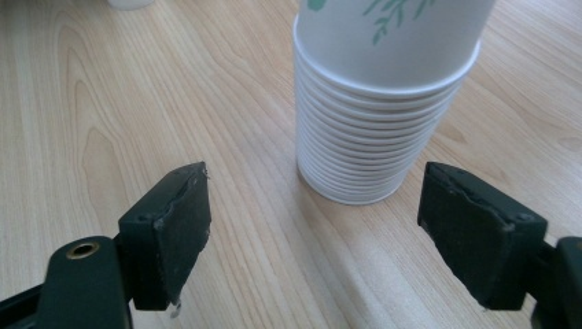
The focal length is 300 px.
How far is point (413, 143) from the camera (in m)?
0.135
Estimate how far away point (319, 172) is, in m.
0.166
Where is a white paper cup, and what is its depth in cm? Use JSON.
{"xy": [401, 45], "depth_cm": 8.9}
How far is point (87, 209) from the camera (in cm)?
18.8
